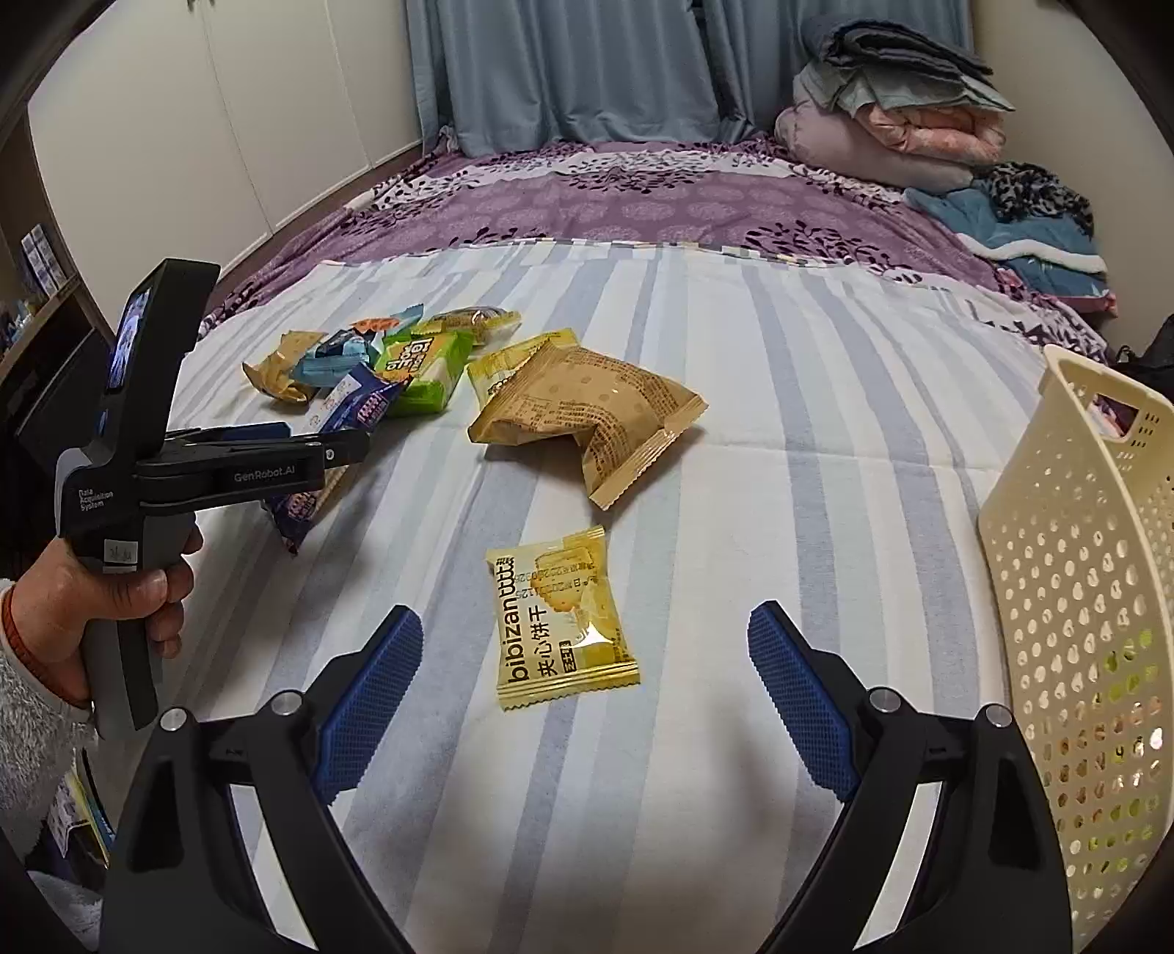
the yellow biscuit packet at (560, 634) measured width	0.05 m
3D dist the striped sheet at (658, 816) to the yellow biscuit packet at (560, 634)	0.08 m
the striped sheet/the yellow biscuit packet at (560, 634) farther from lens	the yellow biscuit packet
